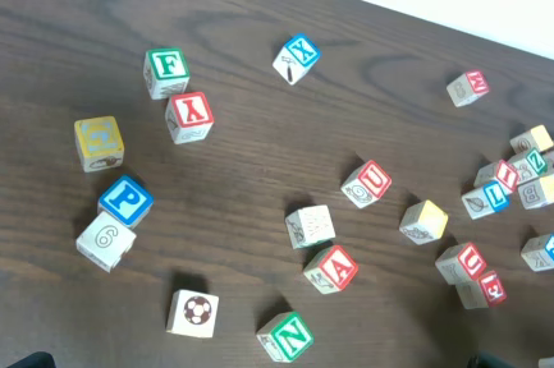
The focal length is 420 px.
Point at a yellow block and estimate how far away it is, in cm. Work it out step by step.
Location: (97, 136)
Opposite edges: (76, 140), (119, 134)
Size in pixels = √((119 - 76)² + (140 - 134)²) = 43 px
Actual size ≈ 3.1 cm
Distance from the camera = focal length · actual size / size in pixels = 420 · 3.1 / 43 = 30.3 cm
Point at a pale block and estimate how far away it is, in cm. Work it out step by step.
Location: (195, 306)
Opposite edges: (170, 310), (215, 317)
Size in pixels = √((215 - 170)² + (317 - 310)²) = 46 px
Actual size ≈ 3.3 cm
Distance from the camera = focal length · actual size / size in pixels = 420 · 3.3 / 46 = 30.1 cm
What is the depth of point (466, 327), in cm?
43.1
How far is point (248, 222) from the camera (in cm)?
37.2
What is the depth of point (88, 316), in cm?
30.5
